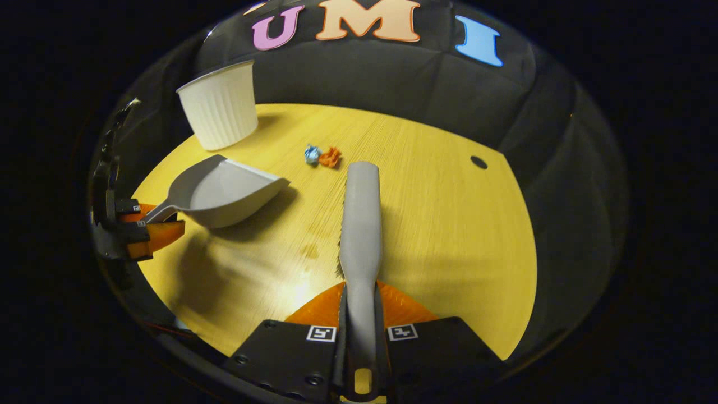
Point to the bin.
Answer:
(220, 106)

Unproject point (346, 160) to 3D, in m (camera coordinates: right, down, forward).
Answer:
(-0.028, -0.108, 0.366)

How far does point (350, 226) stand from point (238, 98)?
48.3 centimetres

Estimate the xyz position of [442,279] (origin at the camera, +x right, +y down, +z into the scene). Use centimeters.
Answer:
(11.9, 12.1, 22.3)

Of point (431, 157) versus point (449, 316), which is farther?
point (431, 157)

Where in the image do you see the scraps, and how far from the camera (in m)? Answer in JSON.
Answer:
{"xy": [324, 159], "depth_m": 0.347}

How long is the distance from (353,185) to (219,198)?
246 mm

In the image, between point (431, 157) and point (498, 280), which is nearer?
point (498, 280)

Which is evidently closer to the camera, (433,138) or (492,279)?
(492,279)

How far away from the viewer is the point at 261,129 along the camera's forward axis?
1.435ft

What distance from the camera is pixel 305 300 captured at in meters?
0.192

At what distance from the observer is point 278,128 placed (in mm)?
444

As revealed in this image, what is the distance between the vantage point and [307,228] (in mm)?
260

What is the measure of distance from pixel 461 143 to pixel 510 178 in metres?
0.204

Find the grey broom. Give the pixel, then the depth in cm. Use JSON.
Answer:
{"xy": [360, 219], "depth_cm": 13.6}

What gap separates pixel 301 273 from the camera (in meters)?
0.215

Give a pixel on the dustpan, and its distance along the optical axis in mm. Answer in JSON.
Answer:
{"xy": [224, 191], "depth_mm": 250}

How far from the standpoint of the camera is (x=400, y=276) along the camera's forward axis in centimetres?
22.5

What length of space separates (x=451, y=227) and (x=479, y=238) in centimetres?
6.5

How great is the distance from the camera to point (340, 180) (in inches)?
12.99

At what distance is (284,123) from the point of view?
0.462 meters
